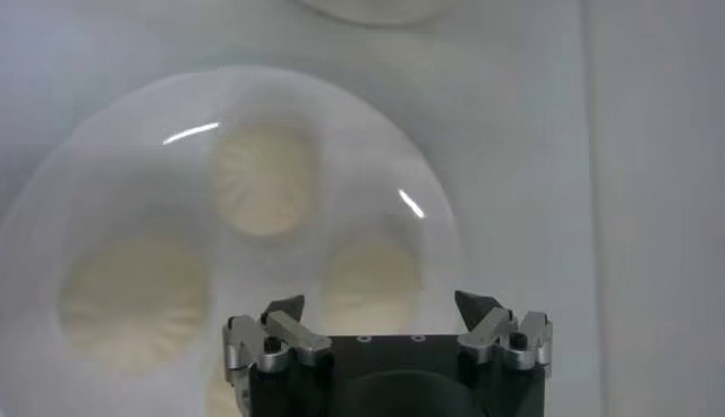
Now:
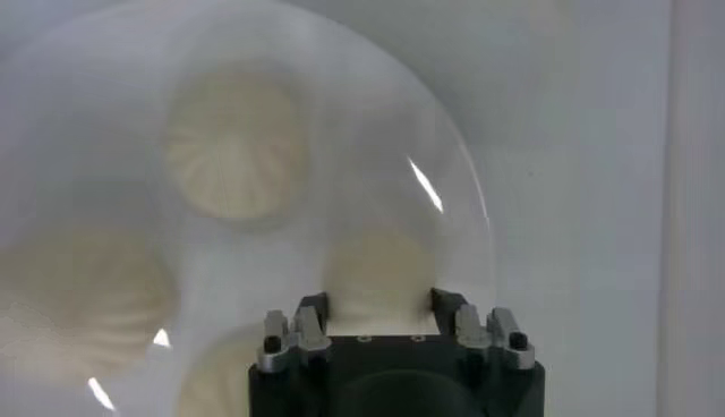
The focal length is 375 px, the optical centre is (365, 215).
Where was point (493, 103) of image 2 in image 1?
[460, 153]
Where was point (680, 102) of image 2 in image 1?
[600, 154]
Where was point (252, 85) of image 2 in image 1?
[280, 135]
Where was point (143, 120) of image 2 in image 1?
[197, 160]
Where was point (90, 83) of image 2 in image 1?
[161, 131]
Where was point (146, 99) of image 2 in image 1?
[201, 144]
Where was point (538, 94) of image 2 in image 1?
[494, 146]
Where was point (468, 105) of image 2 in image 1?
[441, 154]
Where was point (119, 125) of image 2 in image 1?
[179, 163]
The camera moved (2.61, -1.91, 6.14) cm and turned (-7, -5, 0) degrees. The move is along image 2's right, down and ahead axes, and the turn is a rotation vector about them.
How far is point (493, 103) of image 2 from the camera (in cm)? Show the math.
Match in image 1: (460, 153)
Lens distortion: small
Corrected for the turn = (460, 153) rotated by (7, 5, 0) degrees = (499, 102)
Shift in x = 499 − 493 = 6 px, too small to triangulate
Depth by eye ≈ 27.8 cm
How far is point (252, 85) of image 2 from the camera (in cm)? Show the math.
Match in image 1: (280, 135)
Lens distortion: small
Corrected for the turn = (280, 135) rotated by (7, 5, 0) degrees = (312, 87)
Shift in x = 312 − 252 = 60 px
Pixels from centre = 312 − 365 = -53 px
Depth = (focal length × move right − pixels from centre × move ahead) ÷ shift = (375 × 2.61 − (-53) × 6.14) ÷ 60 = (978.75 − (-325.42)) ÷ 60 = 1304.17 ÷ 60 = 21.7 cm
